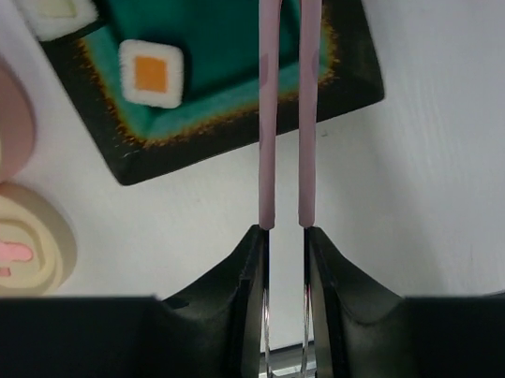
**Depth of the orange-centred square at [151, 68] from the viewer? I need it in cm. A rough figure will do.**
23 centimeters.

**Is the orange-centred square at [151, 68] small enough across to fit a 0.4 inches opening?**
No.

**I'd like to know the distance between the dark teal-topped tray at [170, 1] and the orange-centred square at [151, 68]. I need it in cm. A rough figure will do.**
5 centimeters.

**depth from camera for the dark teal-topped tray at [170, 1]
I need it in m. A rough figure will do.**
0.24 meters.

